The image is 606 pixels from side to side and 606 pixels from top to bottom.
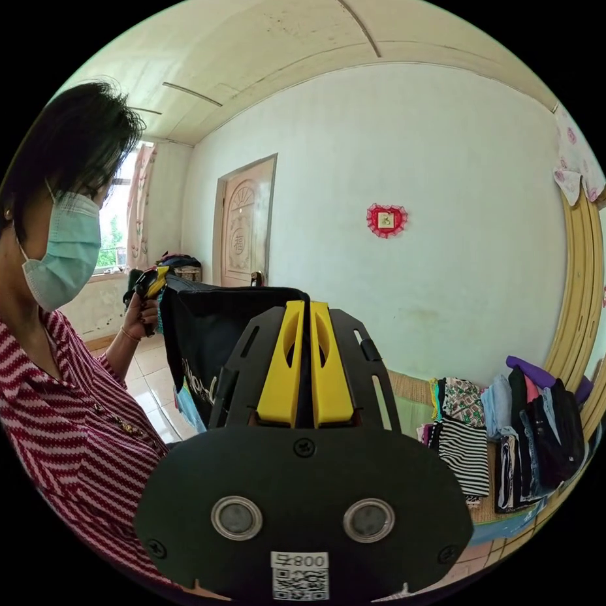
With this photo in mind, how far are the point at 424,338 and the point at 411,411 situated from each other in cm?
52.1

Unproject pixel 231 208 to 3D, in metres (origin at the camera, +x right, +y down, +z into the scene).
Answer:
(-0.942, -1.243, 2.123)

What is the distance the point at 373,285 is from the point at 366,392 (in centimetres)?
133.4

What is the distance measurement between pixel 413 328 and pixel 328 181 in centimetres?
133.7

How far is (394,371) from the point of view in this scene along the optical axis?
1.296m

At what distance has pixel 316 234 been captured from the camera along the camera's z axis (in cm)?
147.8

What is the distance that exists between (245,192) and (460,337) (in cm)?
256.9

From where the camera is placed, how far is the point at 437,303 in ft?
3.423

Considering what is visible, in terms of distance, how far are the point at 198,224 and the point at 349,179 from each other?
8.139 feet

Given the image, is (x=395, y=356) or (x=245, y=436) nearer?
(x=245, y=436)

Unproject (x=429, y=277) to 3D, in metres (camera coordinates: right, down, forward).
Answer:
(0.852, -0.179, 1.052)

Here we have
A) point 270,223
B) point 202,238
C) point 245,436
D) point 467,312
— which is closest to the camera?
point 245,436

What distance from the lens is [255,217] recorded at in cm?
186.4

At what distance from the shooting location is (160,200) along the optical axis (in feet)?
7.945

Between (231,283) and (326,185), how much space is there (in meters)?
1.693

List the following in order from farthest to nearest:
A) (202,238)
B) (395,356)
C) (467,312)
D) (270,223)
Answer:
(202,238) > (270,223) > (395,356) > (467,312)

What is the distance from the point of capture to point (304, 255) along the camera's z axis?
1.578m

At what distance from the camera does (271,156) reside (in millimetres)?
1607

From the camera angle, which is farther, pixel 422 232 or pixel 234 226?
pixel 234 226

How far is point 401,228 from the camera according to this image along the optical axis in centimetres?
110.1

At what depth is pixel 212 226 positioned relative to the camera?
2295 mm

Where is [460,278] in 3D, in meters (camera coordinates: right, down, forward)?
(1.032, -0.169, 0.929)

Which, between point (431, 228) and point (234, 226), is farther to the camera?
point (234, 226)
